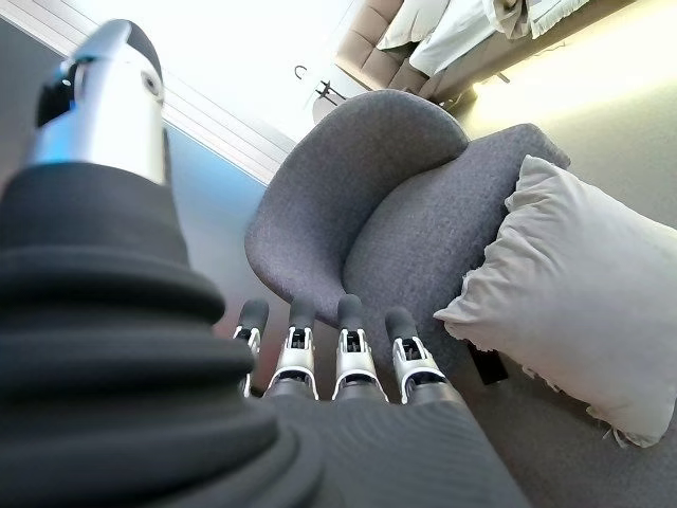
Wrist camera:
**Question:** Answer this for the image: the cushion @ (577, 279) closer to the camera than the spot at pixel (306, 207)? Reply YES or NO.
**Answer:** YES

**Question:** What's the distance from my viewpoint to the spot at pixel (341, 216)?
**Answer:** about 121.6 centimetres

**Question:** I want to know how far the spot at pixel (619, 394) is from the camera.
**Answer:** about 54.9 centimetres

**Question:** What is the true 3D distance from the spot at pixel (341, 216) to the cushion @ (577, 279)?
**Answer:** about 75.8 centimetres

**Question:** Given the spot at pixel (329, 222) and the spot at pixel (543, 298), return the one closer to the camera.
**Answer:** the spot at pixel (543, 298)

